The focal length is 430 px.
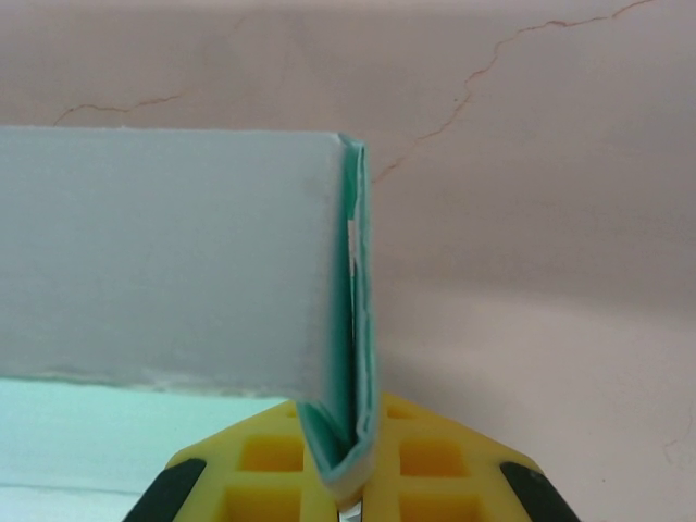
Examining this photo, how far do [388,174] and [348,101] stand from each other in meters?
0.042

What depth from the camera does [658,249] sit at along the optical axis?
0.171 m

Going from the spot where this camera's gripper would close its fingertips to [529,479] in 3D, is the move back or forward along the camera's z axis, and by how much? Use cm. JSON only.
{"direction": "back", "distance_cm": 3.5}

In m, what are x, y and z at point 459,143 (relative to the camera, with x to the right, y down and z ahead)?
(0.051, -0.053, 0.193)

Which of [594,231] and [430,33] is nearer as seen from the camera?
[594,231]

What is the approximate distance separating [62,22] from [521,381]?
31.5 centimetres

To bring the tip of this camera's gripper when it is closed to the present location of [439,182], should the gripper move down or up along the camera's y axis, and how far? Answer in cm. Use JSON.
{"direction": "up", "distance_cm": 6.9}

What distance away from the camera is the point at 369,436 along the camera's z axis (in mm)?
71

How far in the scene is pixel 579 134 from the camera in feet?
0.600

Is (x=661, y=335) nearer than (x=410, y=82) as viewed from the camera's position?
Yes

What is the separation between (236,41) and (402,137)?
0.346ft

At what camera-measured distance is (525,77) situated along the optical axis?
0.190 meters

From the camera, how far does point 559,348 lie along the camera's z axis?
0.174m

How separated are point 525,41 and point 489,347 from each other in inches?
5.44

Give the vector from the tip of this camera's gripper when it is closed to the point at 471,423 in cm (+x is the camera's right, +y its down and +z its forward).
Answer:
(5.1, 3.4, 8.4)

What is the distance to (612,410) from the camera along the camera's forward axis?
168 mm

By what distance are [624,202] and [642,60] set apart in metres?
0.063

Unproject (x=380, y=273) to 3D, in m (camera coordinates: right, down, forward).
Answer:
(0.015, 0.006, 0.193)

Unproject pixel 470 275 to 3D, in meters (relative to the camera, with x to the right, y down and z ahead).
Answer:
(0.054, 0.006, 0.185)

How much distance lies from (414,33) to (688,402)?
196 millimetres

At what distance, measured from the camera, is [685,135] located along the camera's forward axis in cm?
17.4

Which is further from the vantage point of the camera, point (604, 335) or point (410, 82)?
point (410, 82)

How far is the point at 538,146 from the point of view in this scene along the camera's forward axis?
0.186 meters

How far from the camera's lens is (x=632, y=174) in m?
0.177

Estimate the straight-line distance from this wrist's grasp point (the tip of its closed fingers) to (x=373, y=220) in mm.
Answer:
117
